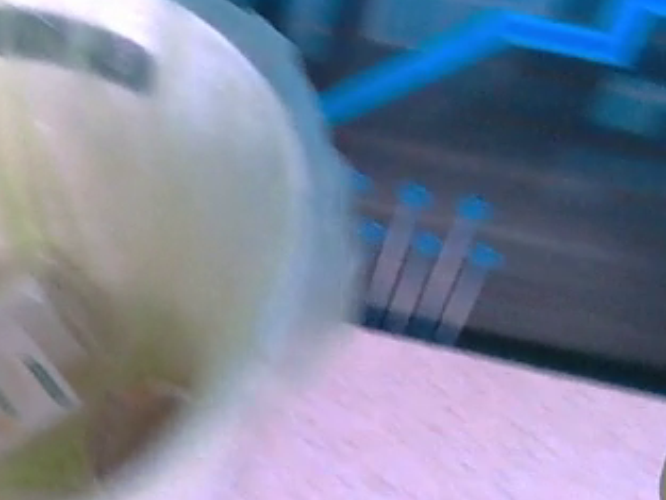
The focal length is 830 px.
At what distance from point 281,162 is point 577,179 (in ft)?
0.89

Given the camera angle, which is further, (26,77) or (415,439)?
(415,439)

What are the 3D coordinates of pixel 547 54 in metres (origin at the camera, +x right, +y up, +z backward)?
(0.111, 0.102, -0.435)

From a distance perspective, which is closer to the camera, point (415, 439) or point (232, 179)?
point (232, 179)

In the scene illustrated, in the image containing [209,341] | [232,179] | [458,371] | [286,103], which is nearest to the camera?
[286,103]

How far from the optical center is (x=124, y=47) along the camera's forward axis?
336 mm

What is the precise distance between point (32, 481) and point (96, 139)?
187 mm

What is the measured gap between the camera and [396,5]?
16.66 inches

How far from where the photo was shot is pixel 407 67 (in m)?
0.45

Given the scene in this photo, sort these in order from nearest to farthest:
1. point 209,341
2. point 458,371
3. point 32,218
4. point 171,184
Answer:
point 171,184 < point 209,341 < point 32,218 < point 458,371

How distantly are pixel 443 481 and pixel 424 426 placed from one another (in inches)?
1.47

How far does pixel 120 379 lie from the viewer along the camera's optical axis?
1.446 ft

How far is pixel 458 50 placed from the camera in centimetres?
43.9

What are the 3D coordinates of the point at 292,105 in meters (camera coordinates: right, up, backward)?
(-0.014, 0.050, -0.285)

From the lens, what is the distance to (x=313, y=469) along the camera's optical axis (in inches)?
20.83

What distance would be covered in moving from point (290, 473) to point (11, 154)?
260mm

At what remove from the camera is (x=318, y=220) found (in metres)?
0.26

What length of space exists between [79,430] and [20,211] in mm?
119

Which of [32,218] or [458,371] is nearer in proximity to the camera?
[32,218]

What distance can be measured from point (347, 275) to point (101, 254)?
18.2cm

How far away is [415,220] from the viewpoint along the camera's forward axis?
0.54 m

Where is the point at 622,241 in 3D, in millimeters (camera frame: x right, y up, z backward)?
(175, 7, -529)

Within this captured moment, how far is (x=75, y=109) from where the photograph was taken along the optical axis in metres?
0.37
